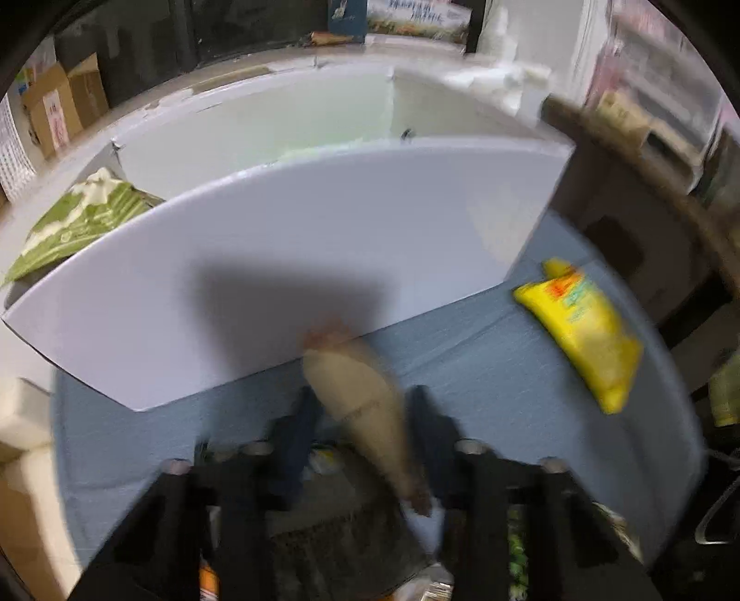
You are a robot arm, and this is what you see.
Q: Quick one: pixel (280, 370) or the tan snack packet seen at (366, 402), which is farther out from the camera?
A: pixel (280, 370)
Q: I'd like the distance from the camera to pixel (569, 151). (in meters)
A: 0.103 m
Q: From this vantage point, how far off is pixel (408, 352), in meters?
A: 0.173 m
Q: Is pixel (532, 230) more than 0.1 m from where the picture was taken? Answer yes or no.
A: yes
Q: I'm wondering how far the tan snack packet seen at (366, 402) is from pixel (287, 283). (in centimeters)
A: 5.6 cm
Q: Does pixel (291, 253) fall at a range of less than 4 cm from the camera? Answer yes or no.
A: no
